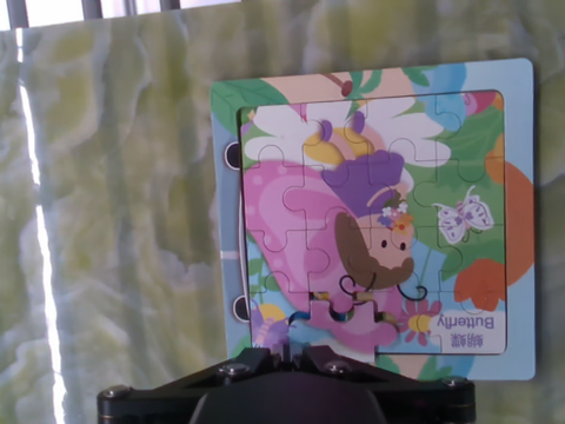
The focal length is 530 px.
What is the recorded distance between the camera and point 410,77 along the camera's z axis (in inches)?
9.55

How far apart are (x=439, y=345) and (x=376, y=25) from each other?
0.155 metres

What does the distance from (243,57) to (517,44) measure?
127mm

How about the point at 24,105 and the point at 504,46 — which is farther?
the point at 24,105

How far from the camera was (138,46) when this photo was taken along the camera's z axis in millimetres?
265

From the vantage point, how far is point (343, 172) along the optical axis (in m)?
0.252

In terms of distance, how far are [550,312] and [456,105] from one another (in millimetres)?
108

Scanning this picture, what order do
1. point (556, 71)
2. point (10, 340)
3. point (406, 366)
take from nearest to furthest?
point (556, 71)
point (406, 366)
point (10, 340)

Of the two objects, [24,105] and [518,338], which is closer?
[518,338]

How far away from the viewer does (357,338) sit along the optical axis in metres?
0.260

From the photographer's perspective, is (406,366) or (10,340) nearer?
(406,366)

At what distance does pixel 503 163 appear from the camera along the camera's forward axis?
0.792 ft

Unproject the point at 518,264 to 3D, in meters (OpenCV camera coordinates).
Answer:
(0.110, 0.024, 0.246)

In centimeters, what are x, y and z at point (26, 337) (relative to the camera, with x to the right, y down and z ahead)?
(-13.8, 6.8, 29.3)

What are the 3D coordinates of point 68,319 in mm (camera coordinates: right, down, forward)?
(-114, 57, 288)

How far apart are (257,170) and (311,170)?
26 millimetres

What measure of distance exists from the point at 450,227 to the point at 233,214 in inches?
4.10

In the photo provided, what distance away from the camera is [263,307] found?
0.266m

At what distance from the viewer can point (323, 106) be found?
0.819 feet

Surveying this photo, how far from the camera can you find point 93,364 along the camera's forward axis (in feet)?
0.948

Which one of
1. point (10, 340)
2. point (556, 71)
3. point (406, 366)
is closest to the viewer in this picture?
point (556, 71)

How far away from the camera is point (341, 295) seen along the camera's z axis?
0.259 metres

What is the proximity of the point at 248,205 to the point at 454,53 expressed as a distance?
0.394 feet
